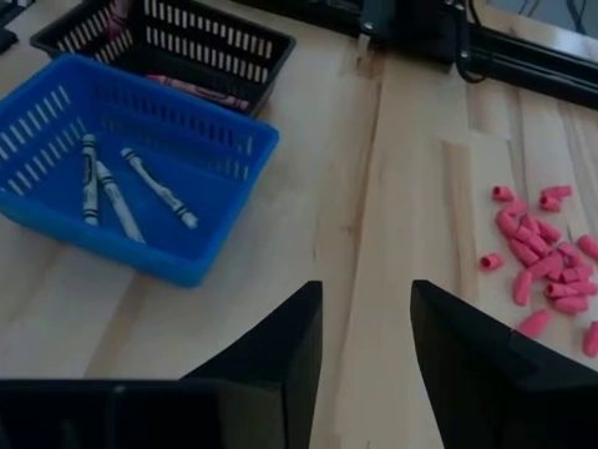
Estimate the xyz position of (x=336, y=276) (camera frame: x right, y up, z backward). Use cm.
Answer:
(2.7, -3.6, -27.9)

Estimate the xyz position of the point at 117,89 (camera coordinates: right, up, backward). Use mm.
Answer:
(-122, 91, -283)

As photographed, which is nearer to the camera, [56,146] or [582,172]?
[56,146]

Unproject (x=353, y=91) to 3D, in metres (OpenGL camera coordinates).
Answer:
(0.054, 0.131, -0.397)

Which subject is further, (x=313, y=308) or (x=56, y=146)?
(x=56, y=146)

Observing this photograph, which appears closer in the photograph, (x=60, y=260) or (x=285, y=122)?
(x=60, y=260)

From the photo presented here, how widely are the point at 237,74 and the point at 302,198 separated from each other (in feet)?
0.462

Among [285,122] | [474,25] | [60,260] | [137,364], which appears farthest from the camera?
[474,25]

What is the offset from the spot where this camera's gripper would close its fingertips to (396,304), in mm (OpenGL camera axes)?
(48, -36, -165)

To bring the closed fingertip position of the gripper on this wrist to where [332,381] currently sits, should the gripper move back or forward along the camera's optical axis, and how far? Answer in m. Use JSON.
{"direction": "forward", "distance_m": 0.131}

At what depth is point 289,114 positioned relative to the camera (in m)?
0.364

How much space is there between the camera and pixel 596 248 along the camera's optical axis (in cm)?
32.0

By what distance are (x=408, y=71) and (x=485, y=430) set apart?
428 mm

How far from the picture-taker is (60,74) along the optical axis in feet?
0.896

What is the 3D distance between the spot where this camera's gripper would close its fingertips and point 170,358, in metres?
0.166

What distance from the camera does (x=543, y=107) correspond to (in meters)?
0.437

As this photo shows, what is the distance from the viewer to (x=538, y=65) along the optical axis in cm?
46.3

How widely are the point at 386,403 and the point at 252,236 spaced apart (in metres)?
0.139

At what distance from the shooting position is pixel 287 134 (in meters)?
0.349

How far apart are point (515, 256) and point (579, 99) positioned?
0.270 meters

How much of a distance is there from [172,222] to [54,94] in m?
0.110

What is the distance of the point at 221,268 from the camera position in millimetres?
270

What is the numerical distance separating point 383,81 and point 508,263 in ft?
0.732

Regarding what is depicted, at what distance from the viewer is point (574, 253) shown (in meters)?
0.309

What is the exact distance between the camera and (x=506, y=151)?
383 millimetres

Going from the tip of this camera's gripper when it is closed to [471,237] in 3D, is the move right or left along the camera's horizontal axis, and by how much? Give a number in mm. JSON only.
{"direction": "right", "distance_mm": 119}

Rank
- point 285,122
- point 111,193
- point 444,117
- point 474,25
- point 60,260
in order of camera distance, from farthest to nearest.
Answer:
point 474,25 → point 444,117 → point 285,122 → point 111,193 → point 60,260
